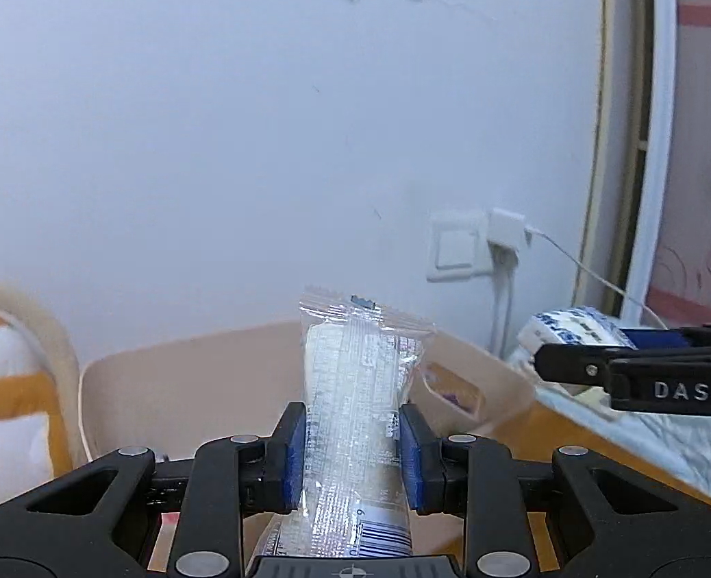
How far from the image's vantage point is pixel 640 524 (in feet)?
0.208

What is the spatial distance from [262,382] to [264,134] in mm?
252

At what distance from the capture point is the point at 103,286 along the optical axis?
1.502ft

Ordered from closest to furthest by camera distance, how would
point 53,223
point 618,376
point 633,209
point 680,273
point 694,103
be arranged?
point 618,376
point 53,223
point 694,103
point 680,273
point 633,209

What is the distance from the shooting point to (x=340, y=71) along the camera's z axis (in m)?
0.534

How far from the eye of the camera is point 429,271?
27.30 inches

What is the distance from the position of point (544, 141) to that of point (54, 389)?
0.747 metres

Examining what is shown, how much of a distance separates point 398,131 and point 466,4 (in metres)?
0.214

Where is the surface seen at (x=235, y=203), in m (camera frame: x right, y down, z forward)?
(-0.123, -0.088, 0.513)

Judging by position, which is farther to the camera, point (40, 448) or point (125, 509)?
point (40, 448)

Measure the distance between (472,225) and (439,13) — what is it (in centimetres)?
29.8

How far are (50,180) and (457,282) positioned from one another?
54.6 centimetres

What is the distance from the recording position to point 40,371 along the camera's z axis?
12.54 inches

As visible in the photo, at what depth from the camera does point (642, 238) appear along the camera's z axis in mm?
812

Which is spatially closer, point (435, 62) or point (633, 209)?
point (435, 62)

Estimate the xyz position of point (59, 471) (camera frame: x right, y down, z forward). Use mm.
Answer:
(-203, 125, 294)

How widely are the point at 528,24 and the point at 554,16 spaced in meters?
0.077

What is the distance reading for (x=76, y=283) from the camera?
44.1cm

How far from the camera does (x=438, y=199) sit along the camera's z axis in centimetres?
66.8

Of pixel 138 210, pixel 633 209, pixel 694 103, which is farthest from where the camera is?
pixel 633 209

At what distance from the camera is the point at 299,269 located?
579 millimetres

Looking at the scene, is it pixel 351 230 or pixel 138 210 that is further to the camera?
pixel 351 230

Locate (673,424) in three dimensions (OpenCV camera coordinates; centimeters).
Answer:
(38.9, 16.4, 52.3)
